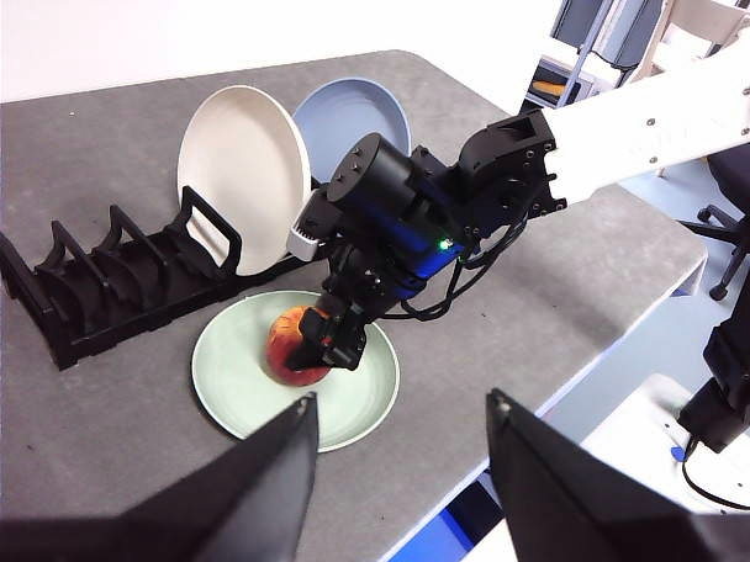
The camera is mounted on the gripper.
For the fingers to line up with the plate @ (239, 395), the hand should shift 6.2 in to the left.
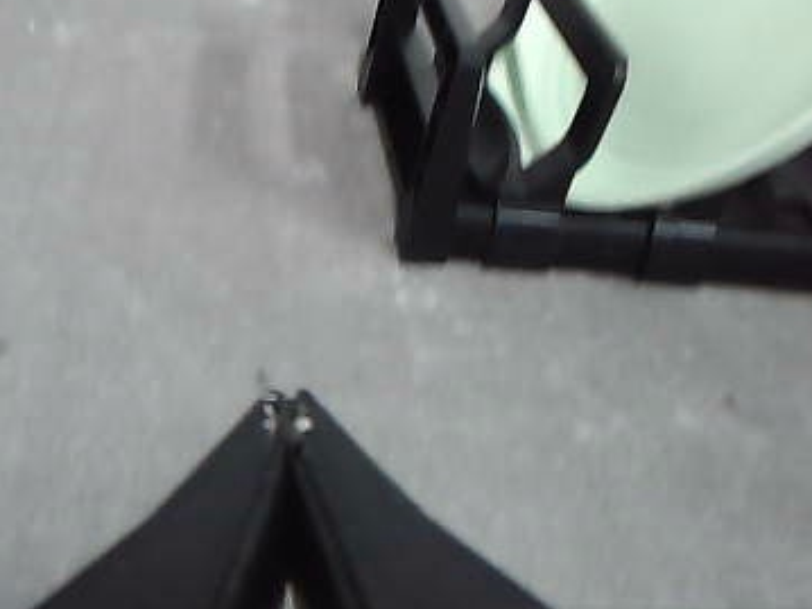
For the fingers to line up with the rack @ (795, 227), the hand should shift 7.4 in to the right.
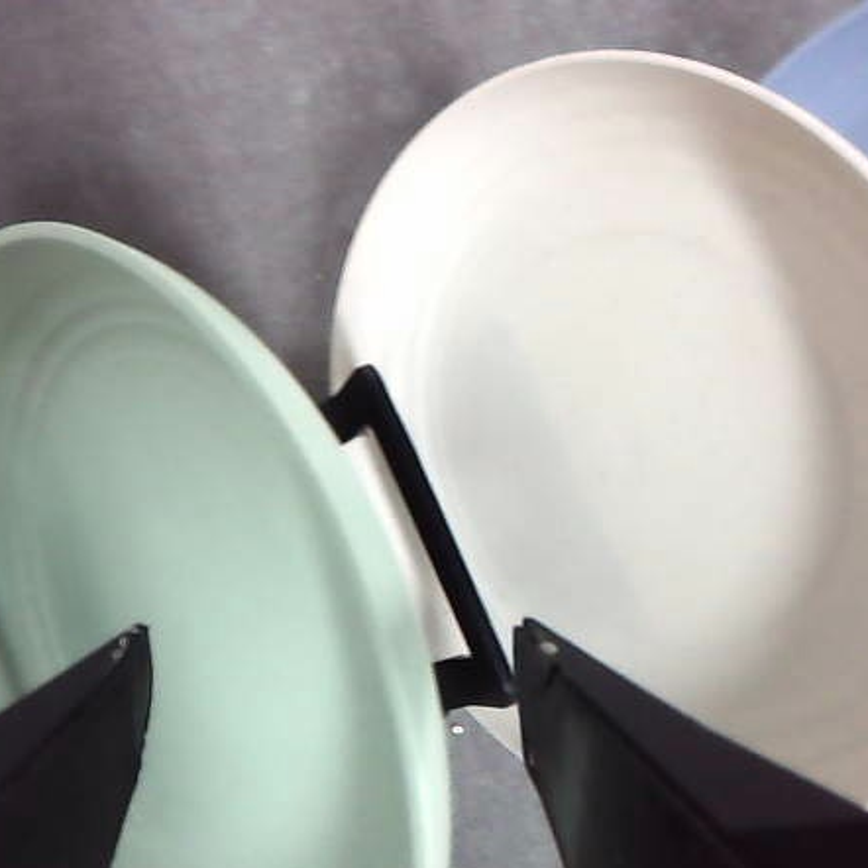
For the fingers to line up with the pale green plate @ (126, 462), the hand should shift 2.0 in to the left.
